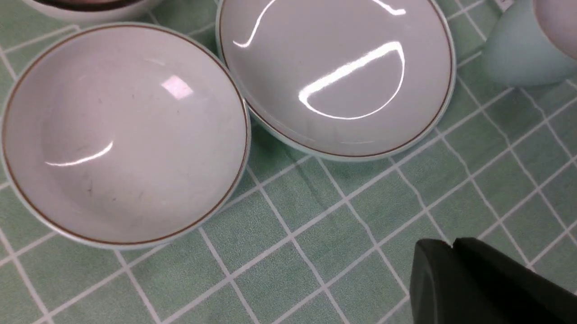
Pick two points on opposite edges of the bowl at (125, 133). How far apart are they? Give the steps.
True span ≈ 13.0 cm
Opposite edges: (16, 193), (231, 79)
Span in pixels = √((231 − 16)² + (193 − 79)²) = 243 px
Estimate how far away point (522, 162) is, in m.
0.33
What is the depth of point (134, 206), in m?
0.25
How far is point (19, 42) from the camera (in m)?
0.26
